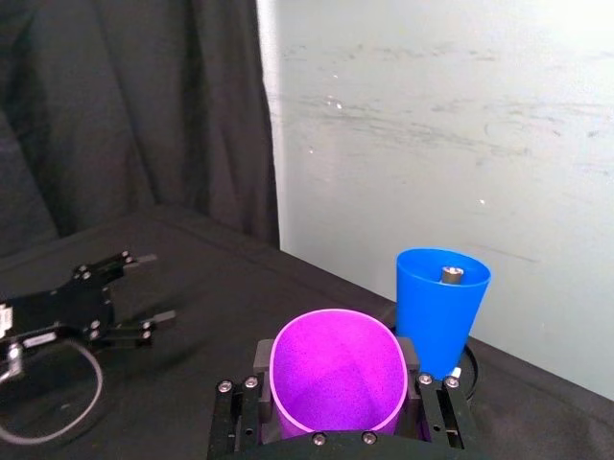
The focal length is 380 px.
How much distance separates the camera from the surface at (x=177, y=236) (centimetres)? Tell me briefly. Approximately 70.6cm.
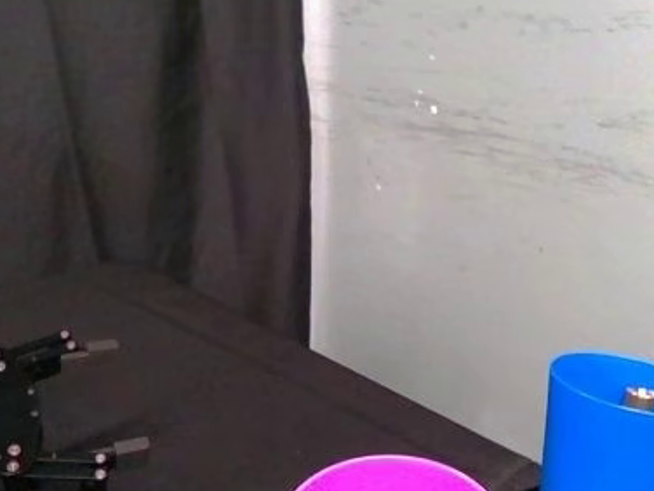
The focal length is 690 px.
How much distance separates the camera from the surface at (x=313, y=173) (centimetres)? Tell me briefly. Approximately 100.1cm.
